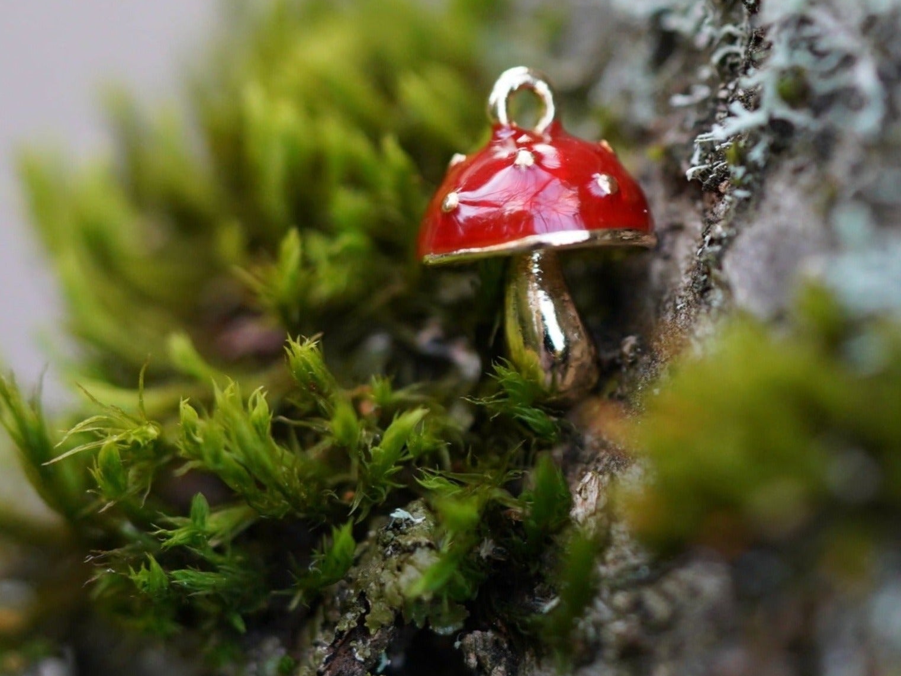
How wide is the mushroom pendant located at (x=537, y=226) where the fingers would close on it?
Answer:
Around 1.1 centimetres across.
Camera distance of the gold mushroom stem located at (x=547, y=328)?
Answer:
Maybe 6.7 centimetres.
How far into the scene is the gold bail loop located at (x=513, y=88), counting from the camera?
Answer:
The camera is 7.1 centimetres from the gold bail loop located at (x=513, y=88).
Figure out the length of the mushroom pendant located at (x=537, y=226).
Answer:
That's around 1.6 centimetres.
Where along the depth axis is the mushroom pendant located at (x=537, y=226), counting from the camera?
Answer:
6.3 centimetres.
